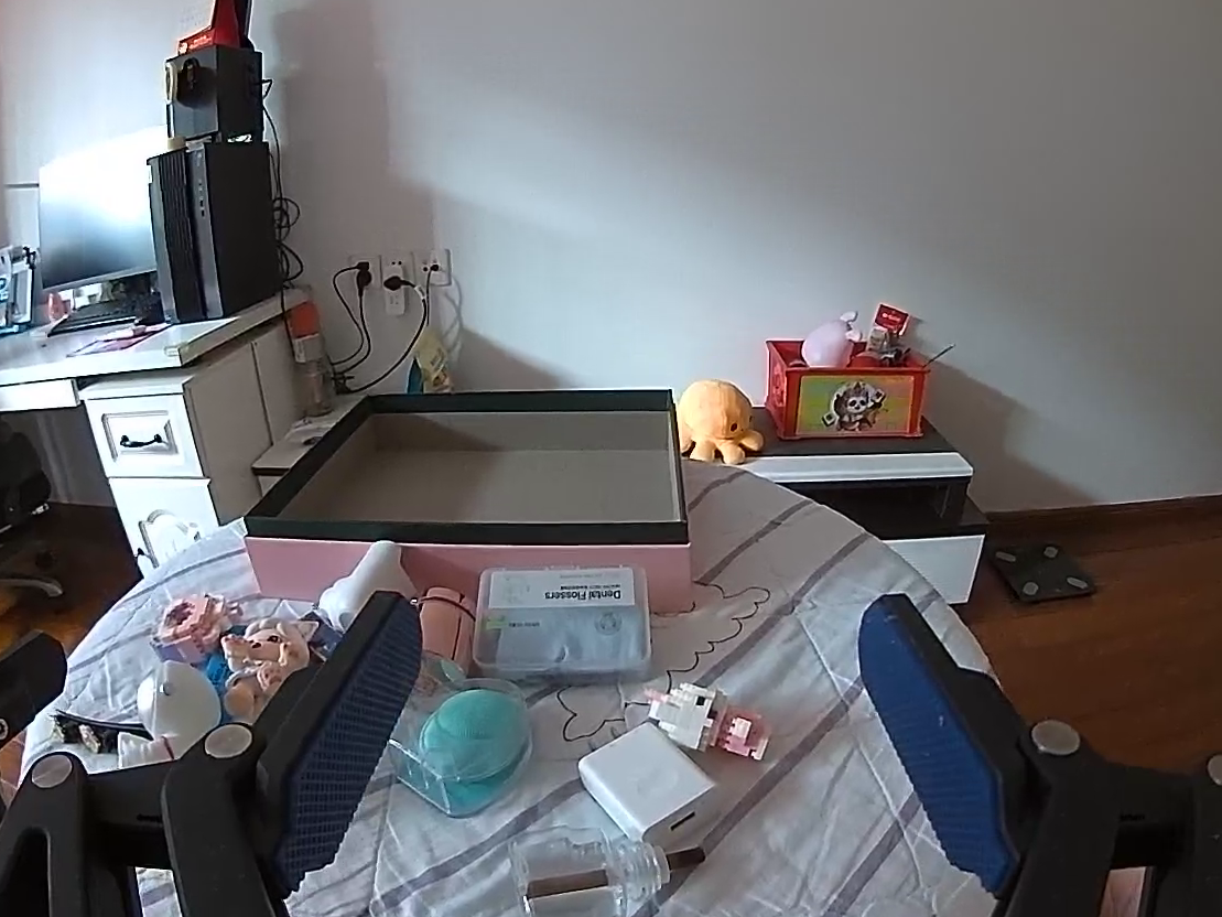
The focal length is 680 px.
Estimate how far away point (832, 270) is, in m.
1.490
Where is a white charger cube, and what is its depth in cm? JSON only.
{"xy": [647, 778], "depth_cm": 25.2}
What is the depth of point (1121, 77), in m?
1.291
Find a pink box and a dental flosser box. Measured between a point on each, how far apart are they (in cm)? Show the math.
Pink box: at (474, 561), depth ≈ 37.6 cm
Dental flosser box: at (564, 624), depth ≈ 33.1 cm
Difference across the image ≈ 6.1 cm
Depth difference = 37.6 - 33.1 = 4.5 cm
Straight-line distance = √(difference across the image² + depth difference²) = √(6.1² + 4.5²) = 7.6 cm
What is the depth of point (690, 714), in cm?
27.0
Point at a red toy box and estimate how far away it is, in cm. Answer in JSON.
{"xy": [843, 396], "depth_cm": 137.6}
